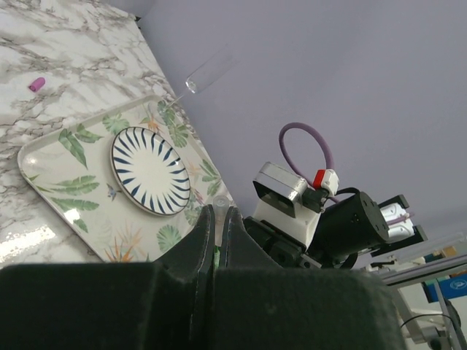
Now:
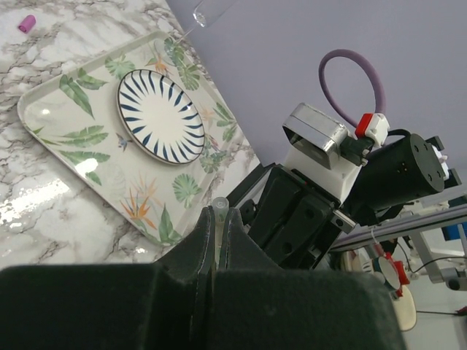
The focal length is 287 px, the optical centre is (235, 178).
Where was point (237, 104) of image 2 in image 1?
[222, 161]
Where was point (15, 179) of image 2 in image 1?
[4, 223]
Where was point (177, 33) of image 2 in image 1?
[170, 97]
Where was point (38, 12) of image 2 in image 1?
[48, 75]
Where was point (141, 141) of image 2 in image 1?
[130, 191]
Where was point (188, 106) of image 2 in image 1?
[176, 162]
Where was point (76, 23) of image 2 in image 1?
[80, 85]
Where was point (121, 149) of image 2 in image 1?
[110, 198]
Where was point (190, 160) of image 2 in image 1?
[175, 212]
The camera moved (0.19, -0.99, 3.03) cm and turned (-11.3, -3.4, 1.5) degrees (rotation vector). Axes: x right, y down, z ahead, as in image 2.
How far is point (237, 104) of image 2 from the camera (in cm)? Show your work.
Same point in image 1: (222, 161)
Lens distortion: small
Corrected for the turn = (222, 161) rotated by (11.3, 3.4, -1.5) degrees = (238, 103)
Parallax in x = 238 - 237 = 1 px, too small to triangulate
Depth by eye ≈ 85.0 cm
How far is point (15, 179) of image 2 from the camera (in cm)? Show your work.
Same point in image 1: (4, 223)
Lens distortion: small
Corrected for the turn = (4, 223) rotated by (11.3, 3.4, -1.5) degrees = (34, 171)
Parallax in x = 34 - 15 = 19 px
Pixels from centre = 34 - 235 = -201 px
Depth = (focal length × move right - pixels from centre × move ahead) / parallax = (287 × 0.19 - (-201) × 3.03) / 19 = (54.53 - (-609.03)) / 19 = 663.56 / 19 = 34.9 cm
